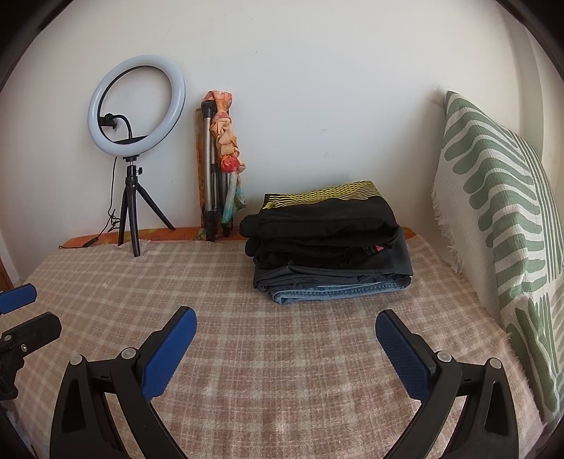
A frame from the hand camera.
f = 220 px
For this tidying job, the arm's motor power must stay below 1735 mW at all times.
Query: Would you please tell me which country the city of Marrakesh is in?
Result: Morocco
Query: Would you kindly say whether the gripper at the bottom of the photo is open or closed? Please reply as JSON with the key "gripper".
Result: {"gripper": "open"}
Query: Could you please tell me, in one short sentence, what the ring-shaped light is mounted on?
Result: The ring-shaped light is mounted on a small black tripod.
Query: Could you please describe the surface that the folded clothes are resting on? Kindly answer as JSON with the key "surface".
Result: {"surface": "beige and brown checked cloth"}
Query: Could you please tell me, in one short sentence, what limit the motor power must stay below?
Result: The motor power must stay below 1735 mW.
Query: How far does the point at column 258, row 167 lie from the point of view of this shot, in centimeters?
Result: 47.8 centimeters
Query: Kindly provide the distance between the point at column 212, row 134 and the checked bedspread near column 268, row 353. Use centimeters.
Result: 39.6 centimeters
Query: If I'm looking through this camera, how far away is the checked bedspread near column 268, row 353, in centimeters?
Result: 24.0 centimeters
